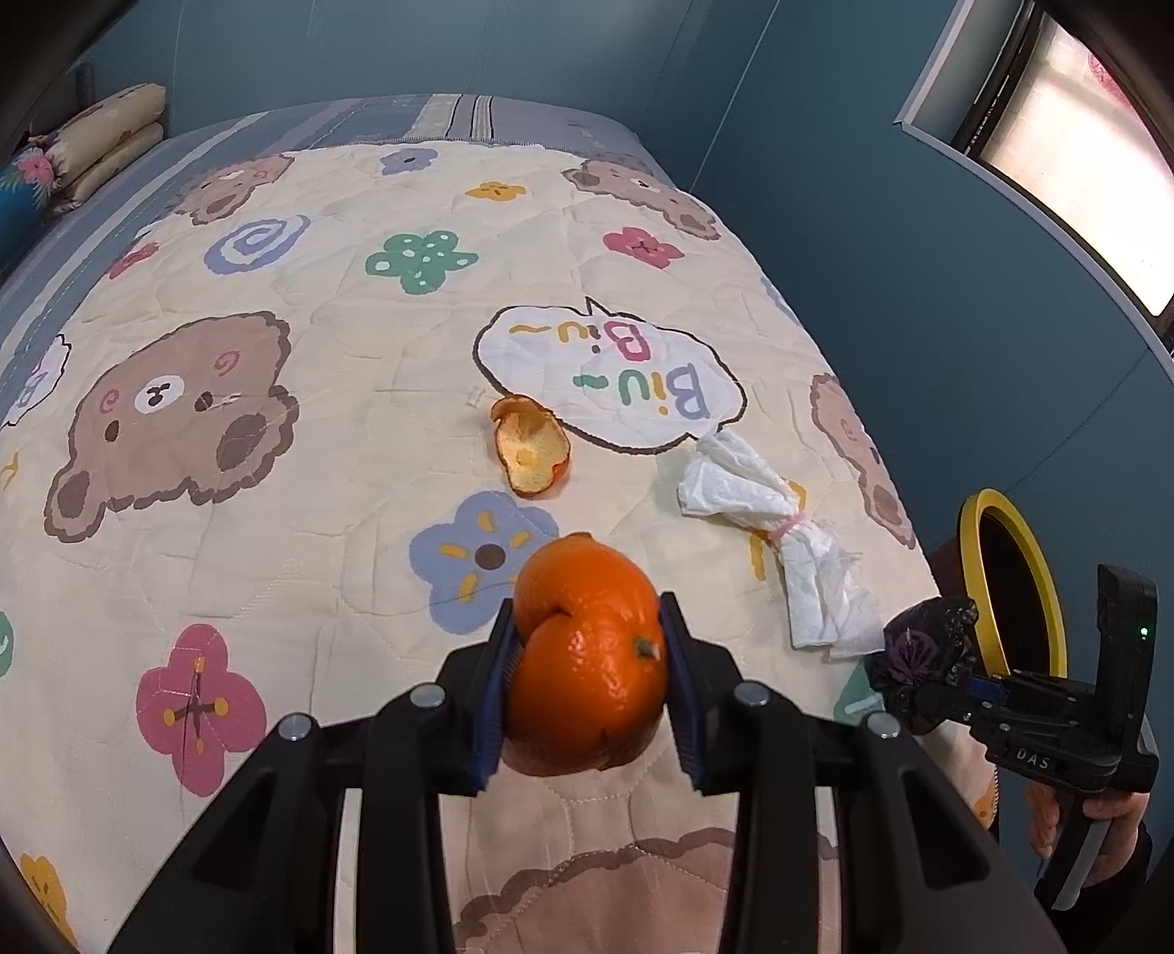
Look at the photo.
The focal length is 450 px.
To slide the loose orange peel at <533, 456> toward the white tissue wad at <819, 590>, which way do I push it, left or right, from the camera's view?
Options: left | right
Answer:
right
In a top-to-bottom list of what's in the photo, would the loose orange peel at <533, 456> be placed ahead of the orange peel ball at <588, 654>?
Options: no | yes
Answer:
yes
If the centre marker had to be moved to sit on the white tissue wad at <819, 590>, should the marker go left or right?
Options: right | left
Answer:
right
